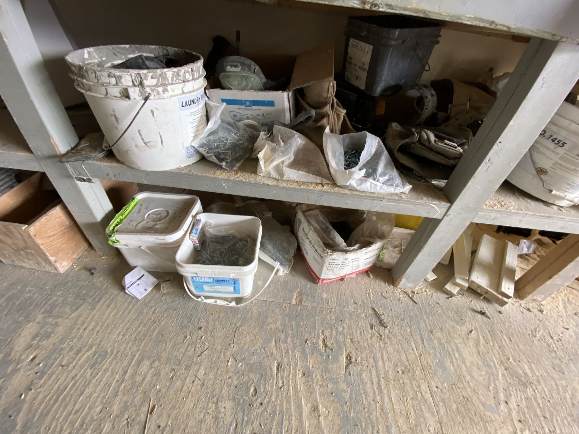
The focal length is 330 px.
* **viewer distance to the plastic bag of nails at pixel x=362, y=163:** 701mm
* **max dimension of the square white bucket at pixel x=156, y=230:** 228mm
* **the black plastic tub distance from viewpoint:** 759mm
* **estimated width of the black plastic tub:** 250mm
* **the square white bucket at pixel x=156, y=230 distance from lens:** 811mm
